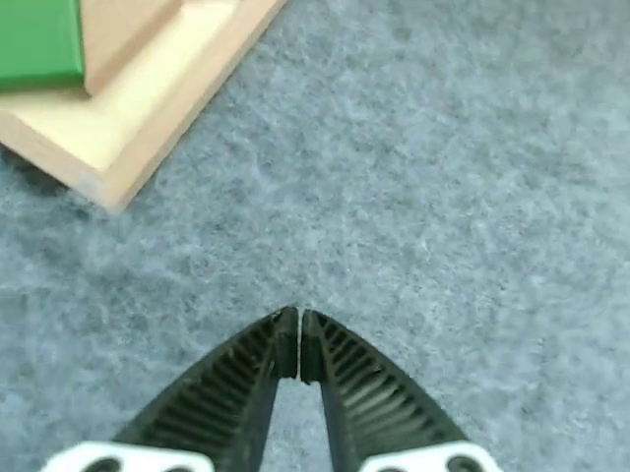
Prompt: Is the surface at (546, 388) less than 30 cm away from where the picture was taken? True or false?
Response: true

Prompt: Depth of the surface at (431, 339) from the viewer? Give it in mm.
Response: It's roughly 162 mm from the lens.

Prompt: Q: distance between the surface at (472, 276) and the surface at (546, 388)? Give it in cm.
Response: Straight line: 5 cm.

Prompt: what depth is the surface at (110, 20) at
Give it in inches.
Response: That's 6 in.

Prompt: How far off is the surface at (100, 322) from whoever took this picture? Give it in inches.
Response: About 6 in from the camera.

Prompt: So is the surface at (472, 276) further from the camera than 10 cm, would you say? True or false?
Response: true

